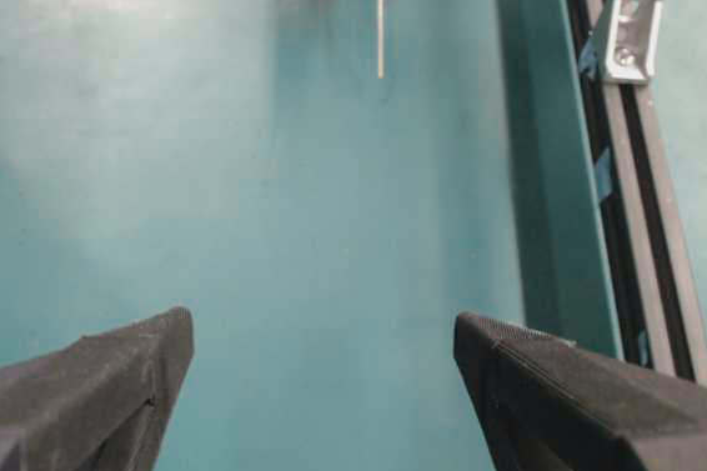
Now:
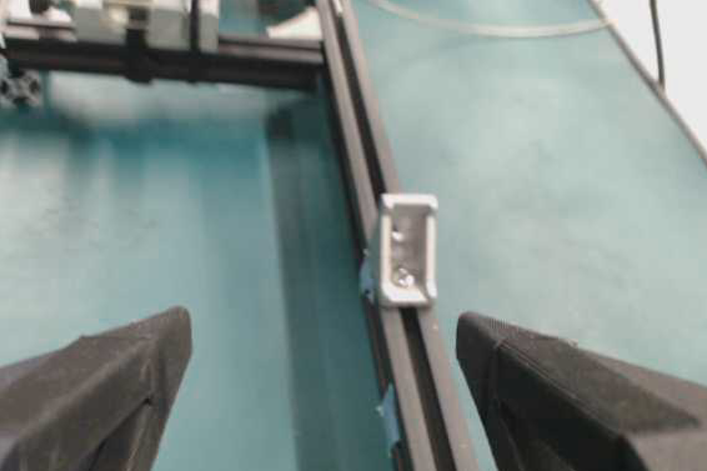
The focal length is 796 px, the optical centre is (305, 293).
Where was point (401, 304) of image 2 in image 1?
[621, 80]
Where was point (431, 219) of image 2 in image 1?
[659, 3]
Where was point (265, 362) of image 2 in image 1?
[486, 130]
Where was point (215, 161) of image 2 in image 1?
out of view
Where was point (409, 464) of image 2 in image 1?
[620, 211]
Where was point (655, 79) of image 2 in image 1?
out of view
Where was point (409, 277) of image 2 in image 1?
[629, 57]
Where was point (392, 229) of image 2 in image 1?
[621, 9]
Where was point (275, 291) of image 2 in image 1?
[495, 70]
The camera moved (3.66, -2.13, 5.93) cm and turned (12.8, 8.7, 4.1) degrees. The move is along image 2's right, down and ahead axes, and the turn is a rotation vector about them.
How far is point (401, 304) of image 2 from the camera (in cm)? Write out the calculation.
In image 1: (621, 80)
Lens distortion: small
With the camera's turn undone = (621, 80) rotated by (-12.8, -8.7, -4.1) degrees = (471, 252)
Shift in x = 471 - 401 = 70 px
Pixels from centre = 471 - 305 = 166 px
Depth = (focal length * move right - pixels from centre * move ahead) / shift = (796 * 3.66 - 166 * 5.93) / 70 = (2913.36 - 984.38) / 70 = 1928.98 / 70 = 27.6 cm
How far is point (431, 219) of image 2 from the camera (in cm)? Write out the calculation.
In image 1: (659, 3)
Lens distortion: small
With the camera's turn undone = (659, 3) rotated by (-12.8, -8.7, -4.1) degrees = (494, 184)
Shift in x = 494 - 431 = 63 px
Pixels from centre = 494 - 305 = 189 px
Depth = (focal length * move right - pixels from centre * move ahead) / shift = (796 * 3.66 - 189 * 5.93) / 63 = (2913.36 - 1120.77) / 63 = 1792.59 / 63 = 28.5 cm
